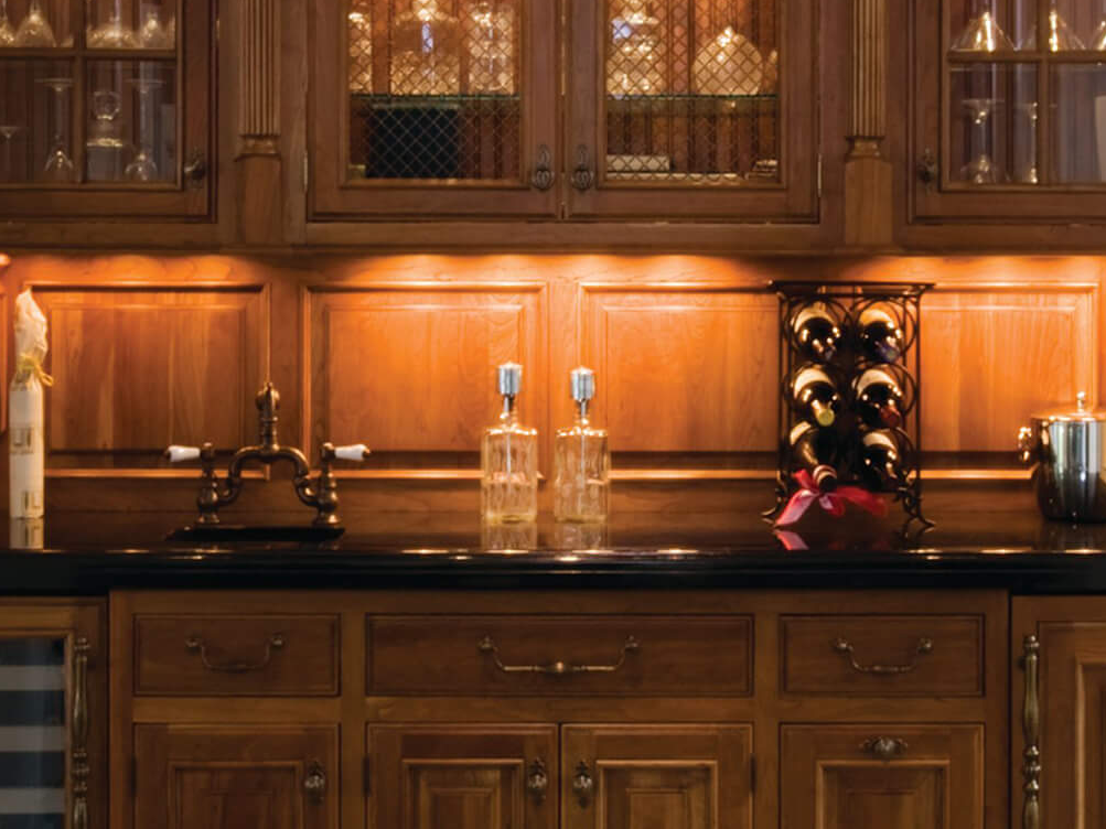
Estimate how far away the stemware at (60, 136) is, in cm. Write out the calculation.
Edges: (56, 76), (60, 183)
True size ~ 18.8 cm
Size in the image = sqrt((60 - 56)**2 + (183 - 76)**2) = 107 px
Focal length ~ 2070 px
Depth = focal length * true size / size in the image = 2070 * 18.8 / 107 = 363.7 cm
